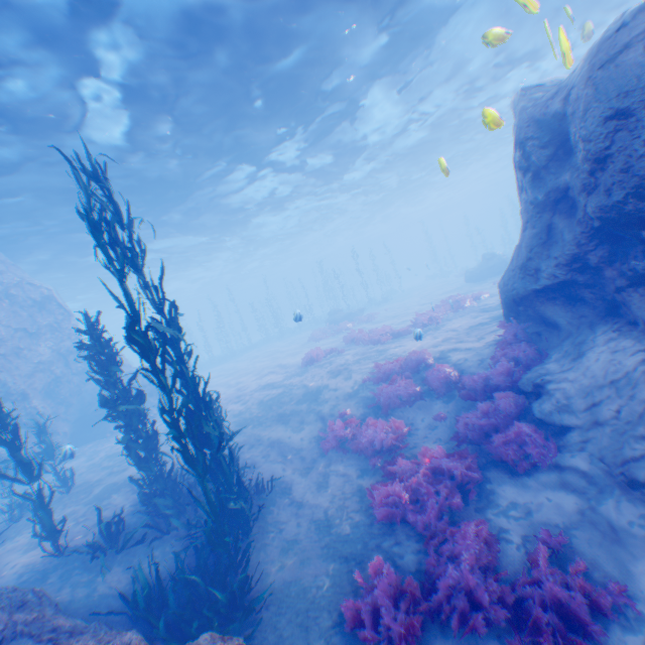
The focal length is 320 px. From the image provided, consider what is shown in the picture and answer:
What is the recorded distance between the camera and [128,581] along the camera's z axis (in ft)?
22.2

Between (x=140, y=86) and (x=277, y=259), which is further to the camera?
(x=277, y=259)

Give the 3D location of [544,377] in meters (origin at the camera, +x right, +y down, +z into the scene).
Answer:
(5.21, 1.29, 7.56)

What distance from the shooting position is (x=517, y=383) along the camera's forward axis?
802 cm

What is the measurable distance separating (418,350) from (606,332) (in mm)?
5788

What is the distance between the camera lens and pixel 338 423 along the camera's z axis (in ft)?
34.0

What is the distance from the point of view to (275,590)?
6180mm

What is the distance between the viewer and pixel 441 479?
7.00 m

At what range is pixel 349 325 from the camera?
26.5 meters

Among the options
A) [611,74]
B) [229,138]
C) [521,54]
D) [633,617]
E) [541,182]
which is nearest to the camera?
[633,617]

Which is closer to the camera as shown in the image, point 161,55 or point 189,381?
point 189,381

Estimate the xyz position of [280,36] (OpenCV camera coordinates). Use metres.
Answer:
(-1.50, -10.26, 11.58)

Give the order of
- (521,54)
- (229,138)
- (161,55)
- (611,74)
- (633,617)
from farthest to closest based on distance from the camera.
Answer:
(521,54) > (229,138) > (161,55) > (611,74) > (633,617)

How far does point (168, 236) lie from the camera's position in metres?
28.0

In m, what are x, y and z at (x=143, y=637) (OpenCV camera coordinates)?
(-2.70, 4.76, 4.87)

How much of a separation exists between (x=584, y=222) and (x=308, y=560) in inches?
364

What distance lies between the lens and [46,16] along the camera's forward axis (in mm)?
8398

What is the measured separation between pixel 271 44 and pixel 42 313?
753 inches

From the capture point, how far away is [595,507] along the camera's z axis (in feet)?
18.2

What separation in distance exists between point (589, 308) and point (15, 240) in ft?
90.9

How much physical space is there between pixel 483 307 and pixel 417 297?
51.3ft

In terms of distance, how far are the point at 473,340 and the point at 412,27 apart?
1316cm

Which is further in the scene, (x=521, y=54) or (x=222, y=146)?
(x=521, y=54)
